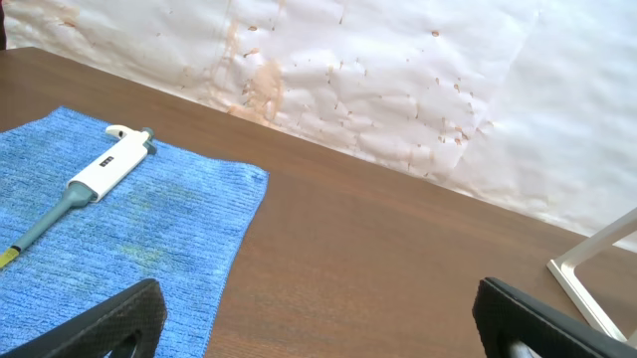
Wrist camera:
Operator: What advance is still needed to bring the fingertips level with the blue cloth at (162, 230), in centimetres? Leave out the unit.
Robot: 18.3
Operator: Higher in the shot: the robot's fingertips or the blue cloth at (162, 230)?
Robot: the blue cloth at (162, 230)
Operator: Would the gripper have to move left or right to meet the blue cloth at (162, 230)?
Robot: left
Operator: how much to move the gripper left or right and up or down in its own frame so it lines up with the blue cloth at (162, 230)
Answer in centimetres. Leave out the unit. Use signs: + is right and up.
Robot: [-16.0, -11.3]
